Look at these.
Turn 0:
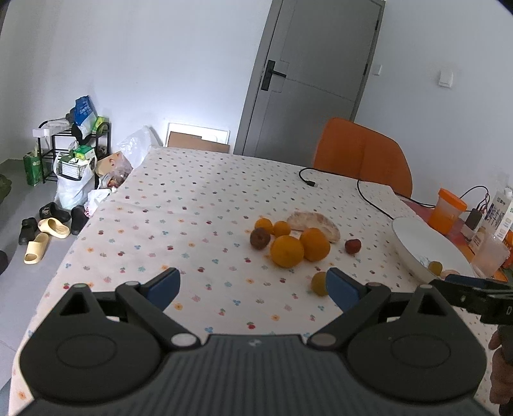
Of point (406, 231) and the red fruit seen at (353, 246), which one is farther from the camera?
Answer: Point (406, 231).
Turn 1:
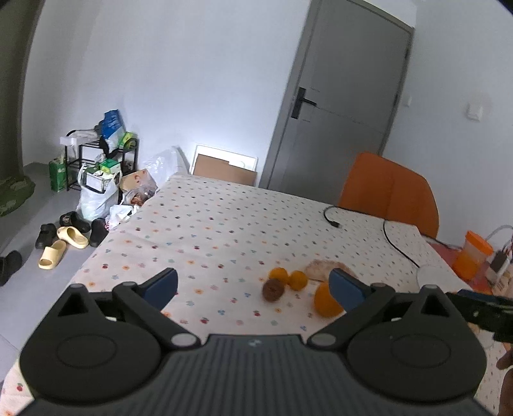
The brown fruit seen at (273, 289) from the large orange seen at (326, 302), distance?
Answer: 0.06 m.
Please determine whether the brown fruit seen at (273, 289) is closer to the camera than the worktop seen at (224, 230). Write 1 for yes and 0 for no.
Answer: 1
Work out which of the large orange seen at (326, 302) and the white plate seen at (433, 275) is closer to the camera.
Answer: The large orange.
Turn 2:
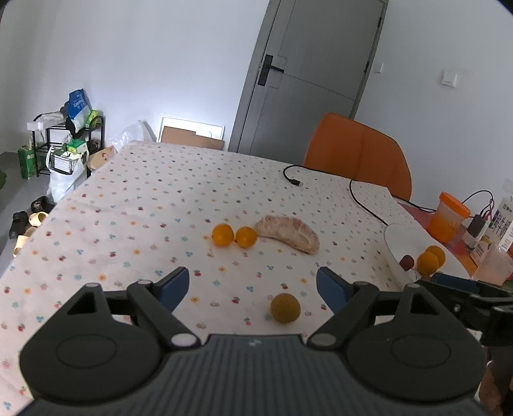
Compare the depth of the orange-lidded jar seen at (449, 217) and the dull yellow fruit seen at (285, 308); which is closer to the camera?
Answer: The dull yellow fruit.
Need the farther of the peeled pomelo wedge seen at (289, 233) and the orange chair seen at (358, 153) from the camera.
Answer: The orange chair.
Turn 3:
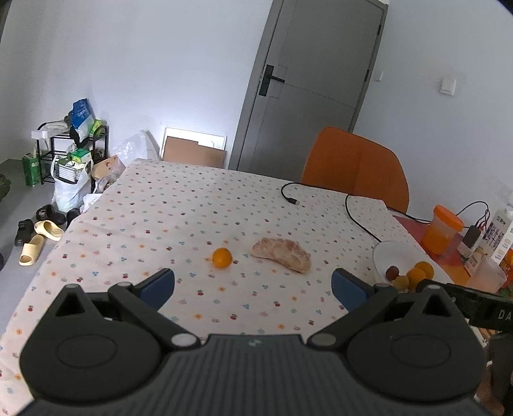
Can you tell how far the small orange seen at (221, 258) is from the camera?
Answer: 0.29 m.
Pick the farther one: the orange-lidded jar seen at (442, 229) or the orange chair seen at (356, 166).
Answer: The orange chair.
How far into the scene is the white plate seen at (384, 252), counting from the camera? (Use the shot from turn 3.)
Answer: 0.37 m.
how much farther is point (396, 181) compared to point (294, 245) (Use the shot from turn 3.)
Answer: 0.48 m.
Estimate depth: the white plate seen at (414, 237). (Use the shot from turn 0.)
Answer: 0.40 m.
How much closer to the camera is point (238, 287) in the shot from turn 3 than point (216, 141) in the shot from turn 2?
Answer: 1.39 m.
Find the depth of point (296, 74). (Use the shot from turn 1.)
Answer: 1.47 m.
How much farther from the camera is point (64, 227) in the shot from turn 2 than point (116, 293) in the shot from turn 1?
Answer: 0.13 m.
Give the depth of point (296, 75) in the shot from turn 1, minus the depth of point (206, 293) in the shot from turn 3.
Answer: 1.22 m.
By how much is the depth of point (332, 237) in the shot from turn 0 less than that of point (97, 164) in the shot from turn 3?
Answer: 1.06 m.
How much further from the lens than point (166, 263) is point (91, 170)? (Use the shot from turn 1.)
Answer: 1.09 m.
